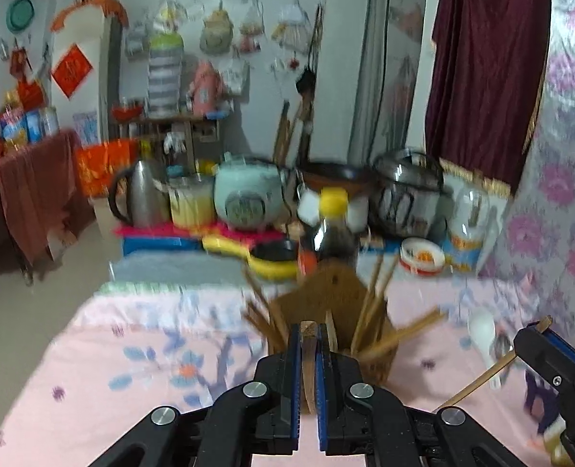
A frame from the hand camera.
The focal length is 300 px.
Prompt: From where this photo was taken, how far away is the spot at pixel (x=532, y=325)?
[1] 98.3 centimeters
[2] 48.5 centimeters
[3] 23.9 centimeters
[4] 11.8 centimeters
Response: [4] 11.8 centimeters

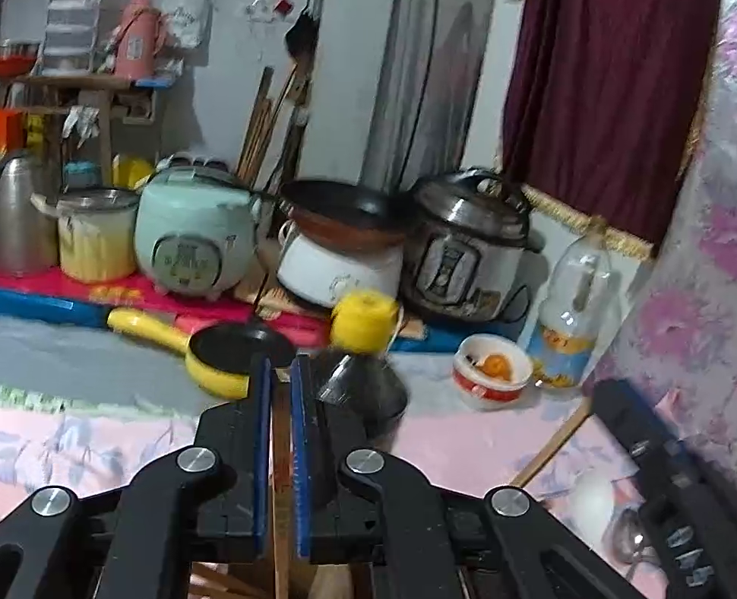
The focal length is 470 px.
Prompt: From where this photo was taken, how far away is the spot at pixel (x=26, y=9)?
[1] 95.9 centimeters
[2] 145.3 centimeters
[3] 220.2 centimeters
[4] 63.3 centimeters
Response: [2] 145.3 centimeters

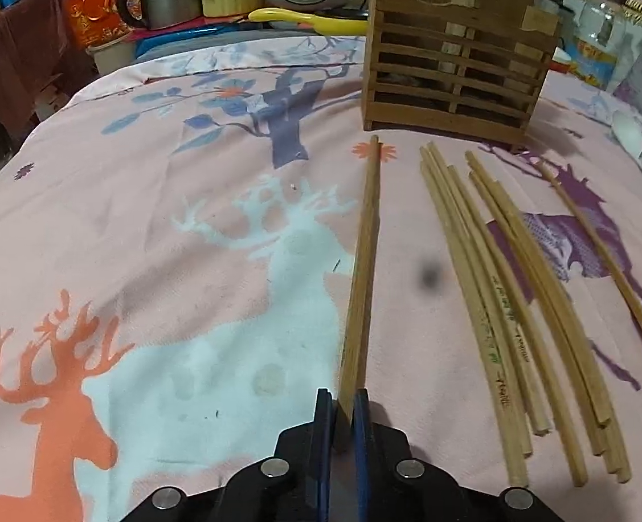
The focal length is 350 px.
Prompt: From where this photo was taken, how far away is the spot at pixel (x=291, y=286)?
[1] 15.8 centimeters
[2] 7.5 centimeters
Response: [1] 15.8 centimeters

